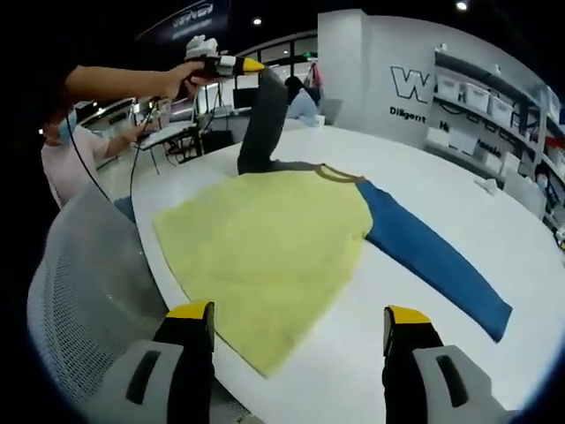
- How far is the white table located at (415, 190) from me, looking through this camera? Use a full sentence.
- In this image, the depth of the white table located at (415, 190) is roughly 41.4 centimetres.
- Depth estimate for the shirt located at (274, 256), please. Use a full sentence.
- Measured from the camera, the shirt located at (274, 256) is 24.8 centimetres away.
- Distance to the spot at (381, 273) exceeds distance to the spot at (382, 314) by how much? Use a full sentence.
- From the camera, the spot at (381, 273) is more distant than the spot at (382, 314) by 4.7 centimetres.
- Compute the depth difference, the spot at (198, 174) minus the spot at (241, 260). Use a full sentence.
- From the viewpoint, the spot at (198, 174) is farther than the spot at (241, 260) by approximately 25.7 centimetres.
- What's the spatial distance between the white table located at (415, 190) and the shirt located at (274, 256)? Use a full sentence.
- Taking depth into account, the white table located at (415, 190) and the shirt located at (274, 256) are 40.7 centimetres apart.
- What depth does the camera see the spot at (401, 211) at? Use a full sentence.
- The spot at (401, 211) lies at roughly 32.8 centimetres from the camera.
